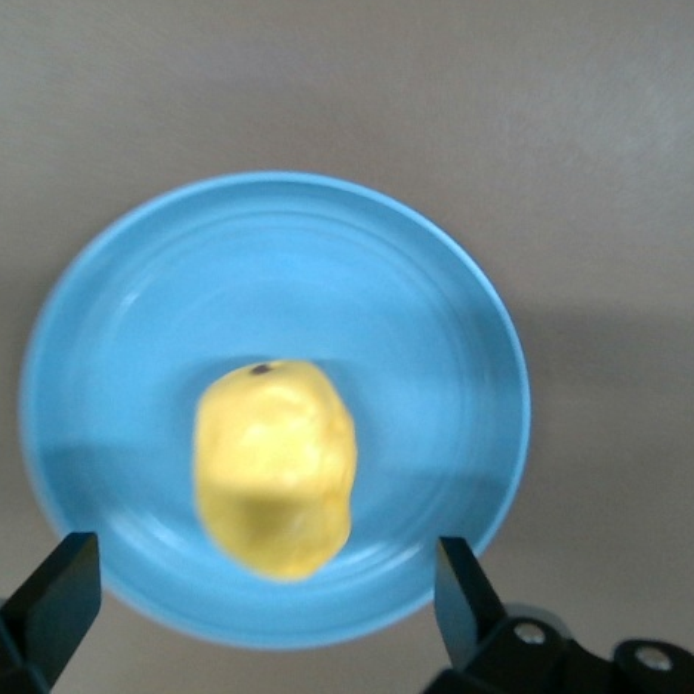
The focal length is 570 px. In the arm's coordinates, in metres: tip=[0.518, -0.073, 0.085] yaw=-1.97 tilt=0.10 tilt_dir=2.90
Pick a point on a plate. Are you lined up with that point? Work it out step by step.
Plate: pixel (425, 324)
Where the gripper would land: (276, 489)
Gap right in the image ≈ 0.061 m
Gap up in the image ≈ 0.049 m
Image right, in the arm's axes = (cos(yaw), sin(yaw)) = (cos(-1.97), sin(-1.97)) = (-0.389, -0.921)
Image up, in the arm's axes = (-sin(yaw), cos(yaw)) = (0.921, -0.389)
Move = gap right × image right + gap up × image up = 0.061 × (-0.389, -0.921) + 0.049 × (0.921, -0.389) = (0.021, -0.075) m
Goal = tip + move = (0.518, -0.073) + (0.021, -0.075) = (0.539, -0.148) m
Distance to move = √(0.021² + (-0.075)²) = 0.078 m
Lined up (within 0.02 m)? 0.078 ≥ 0.02, so no
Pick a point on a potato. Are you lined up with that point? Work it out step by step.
Potato: pixel (275, 468)
Where the gripper would land: (276, 489)
Gap right in the image ≈ 0.000 m
Gap up in the image ≈ 0.009 m
Image right, in the arm's axes = (cos(yaw), sin(yaw)) = (cos(-1.97), sin(-1.97)) = (-0.389, -0.921)
Image up, in the arm's axes = (-sin(yaw), cos(yaw)) = (0.921, -0.389)
Move = gap right × image right + gap up × image up = 0.000 × (-0.389, -0.921) + 0.009 × (0.921, -0.389) = (0.008, -0.004) m
Goal = tip + move = (0.518, -0.073) + (0.008, -0.004) = (0.526, -0.077) m
Distance to move = √(0.008² + (-0.004)²) = 0.009 m
Lined up (within 0.02 m)? 0.009 < 0.02, so yes
